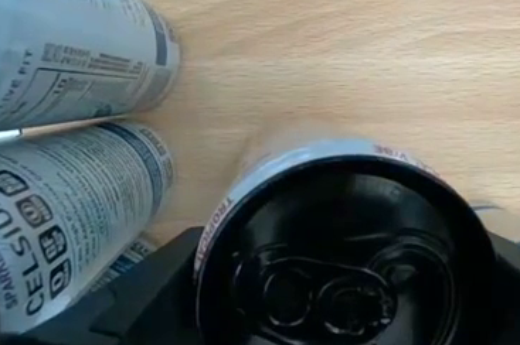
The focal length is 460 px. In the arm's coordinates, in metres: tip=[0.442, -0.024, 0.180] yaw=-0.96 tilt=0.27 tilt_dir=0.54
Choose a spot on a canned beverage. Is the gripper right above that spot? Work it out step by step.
Canned beverage: at (346, 255)
Where the gripper would land: (331, 257)
Offset right in the image: about 0.000 m
Offset up in the image: about 0.006 m
Image right, in the arm's axes = (cos(yaw), sin(yaw)) = (cos(-0.96), sin(-0.96)) = (0.574, -0.819)
Image up, in the arm's axes = (-sin(yaw), cos(yaw)) = (0.819, 0.574)
Move = offset right * image right + offset up * image up = 0.000 * (0.574, -0.819) + 0.006 * (0.819, 0.574) = (0.005, 0.003) m
New position = tip + move = (0.442, -0.024) + (0.005, 0.003) = (0.447, -0.021) m
Distance to move = sqrt(0.005^2 + 0.003^2) = 0.006 m
Lined up (within 0.02 m)? 0.006 < 0.02, so yes
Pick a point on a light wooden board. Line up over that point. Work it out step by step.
Light wooden board: at (512, 65)
Where the gripper would land: (331, 257)
Offset right in the image: about 0.106 m
Offset up in the image: about 0.065 m
Image right, in the arm's axes = (cos(yaw), sin(yaw)) = (cos(-0.96), sin(-0.96)) = (0.574, -0.819)
Image up, in the arm's axes = (-sin(yaw), cos(yaw)) = (0.819, 0.574)
Move = offset right * image right + offset up * image up = 0.106 * (0.574, -0.819) + 0.065 * (0.819, 0.574) = (0.114, -0.050) m
New position = tip + move = (0.442, -0.024) + (0.114, -0.050) = (0.556, -0.074) m
Distance to move = sqrt(0.114^2 + (-0.050)^2) = 0.124 m
Lined up before moving (within 0.02 m)? 0.124 >= 0.02, so no
